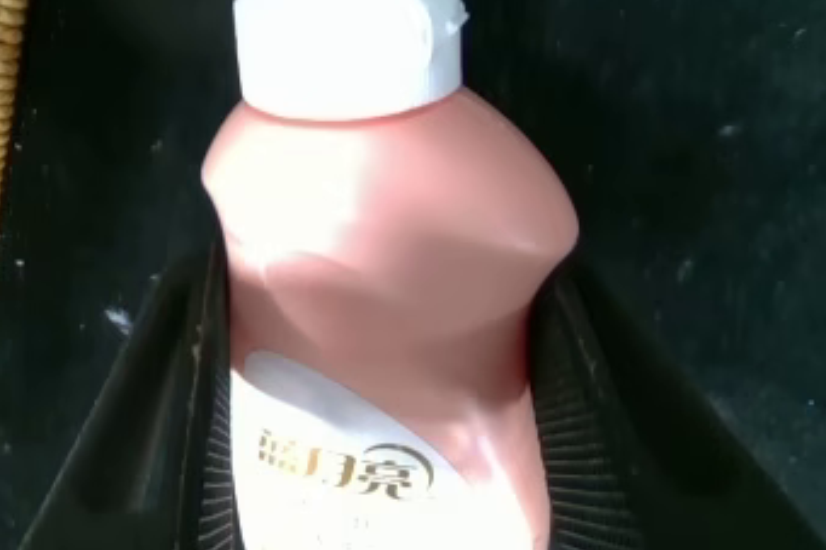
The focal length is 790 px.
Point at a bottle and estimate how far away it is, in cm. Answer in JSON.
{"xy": [396, 209], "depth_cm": 9.7}
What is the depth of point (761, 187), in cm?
10.8
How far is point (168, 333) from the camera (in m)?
0.098
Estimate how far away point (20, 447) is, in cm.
18.2
